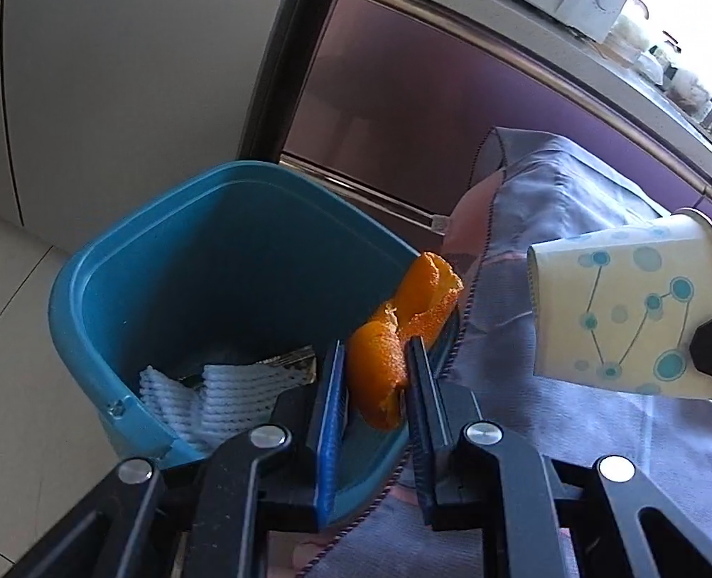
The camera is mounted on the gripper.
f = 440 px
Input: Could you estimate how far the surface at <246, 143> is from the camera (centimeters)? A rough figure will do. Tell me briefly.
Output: The surface at <246, 143> is at a depth of 62 centimeters.
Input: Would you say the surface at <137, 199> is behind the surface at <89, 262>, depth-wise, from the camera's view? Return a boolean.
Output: True
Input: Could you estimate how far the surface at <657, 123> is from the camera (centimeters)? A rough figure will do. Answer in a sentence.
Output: The range from the camera to the surface at <657, 123> is 54 centimeters.
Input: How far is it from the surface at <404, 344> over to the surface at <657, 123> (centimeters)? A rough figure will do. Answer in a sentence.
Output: The surface at <404, 344> and the surface at <657, 123> sit about 67 centimeters from each other.
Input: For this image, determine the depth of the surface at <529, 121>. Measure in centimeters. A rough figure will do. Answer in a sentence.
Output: From the viewpoint of this photo, the surface at <529, 121> is 58 centimeters away.
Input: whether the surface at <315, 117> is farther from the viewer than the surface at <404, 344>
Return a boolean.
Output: True
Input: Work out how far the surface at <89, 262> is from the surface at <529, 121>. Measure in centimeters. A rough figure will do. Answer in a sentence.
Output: Measured in 3D, the distance from the surface at <89, 262> to the surface at <529, 121> is 60 centimeters.
